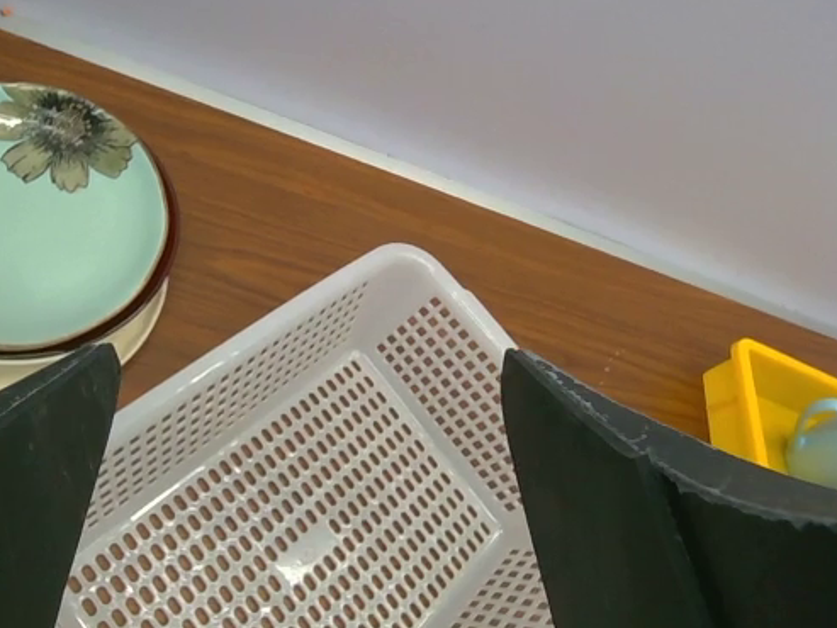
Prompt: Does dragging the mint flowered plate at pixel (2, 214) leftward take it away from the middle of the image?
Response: Yes

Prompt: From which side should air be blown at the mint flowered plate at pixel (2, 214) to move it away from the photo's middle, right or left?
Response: Right

